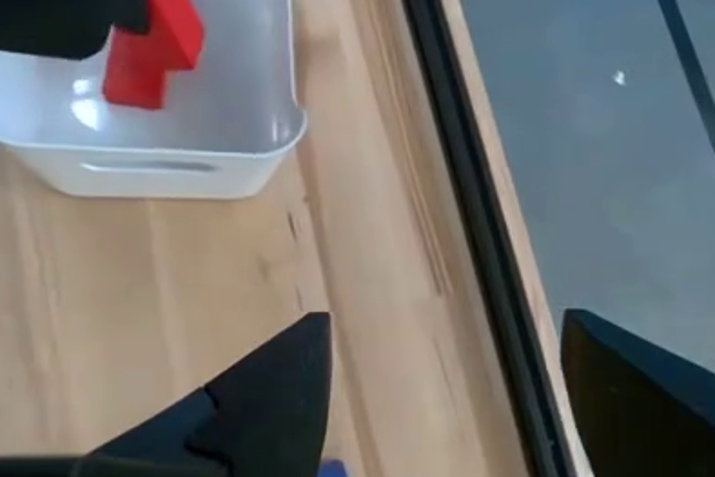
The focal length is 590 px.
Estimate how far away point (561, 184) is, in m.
1.51
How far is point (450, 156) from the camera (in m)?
0.39
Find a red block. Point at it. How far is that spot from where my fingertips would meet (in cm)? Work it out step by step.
Where the fingertips would meet: pixel (456, 334), depth ≈ 10.9 cm
Red block: pixel (162, 51), depth ≈ 32.3 cm
Ahead = object depth - fingertip depth = 32.3 - 10.9 = 21.4 cm
Right of the fingertips ≈ -14.1 cm
Down from the fingertips ≈ -11.9 cm
Straight-line distance = sqrt(ahead^2 + right^2 + down^2) = sqrt(21.4^2 + (-14.1)^2 + (-11.9)^2) = 28.3 cm
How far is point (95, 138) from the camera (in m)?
0.32
